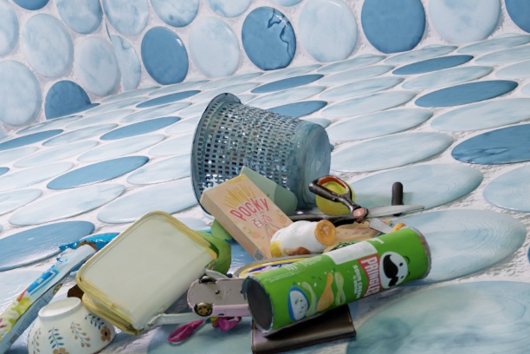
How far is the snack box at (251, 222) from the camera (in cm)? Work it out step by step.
Opposite edges: (205, 189), (271, 256)
Physical size across the view ≈ 13.9 cm
Size in pixels = sqrt((271 - 205)^2 + (256 - 189)^2) = 94 px
Focal length ≈ 790 px
Depth = focal length * physical size / size in pixels = 790 * 13.9 / 94 = 116.8 cm
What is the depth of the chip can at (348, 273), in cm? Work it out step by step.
Opposite edges: (248, 308), (429, 252)
Physical size across the view ≈ 23.1 cm
Size in pixels = sqrt((429 - 248)^2 + (308 - 252)^2) = 189 px
Depth = focal length * physical size / size in pixels = 790 * 23.1 / 189 = 96.6 cm
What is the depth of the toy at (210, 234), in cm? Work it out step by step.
Opposite edges: (68, 289), (231, 262)
Physical size across the view ≈ 24.3 cm
Size in pixels = sqrt((231 - 68)^2 + (289 - 262)^2) = 165 px
Depth = focal length * physical size / size in pixels = 790 * 24.3 / 165 = 116.3 cm
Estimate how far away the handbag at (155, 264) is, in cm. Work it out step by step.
Opposite edges: (186, 225), (98, 316)
Physical size across the view ≈ 16.5 cm
Size in pixels = sqrt((186 - 98)^2 + (316 - 225)^2) = 127 px
Depth = focal length * physical size / size in pixels = 790 * 16.5 / 127 = 102.6 cm
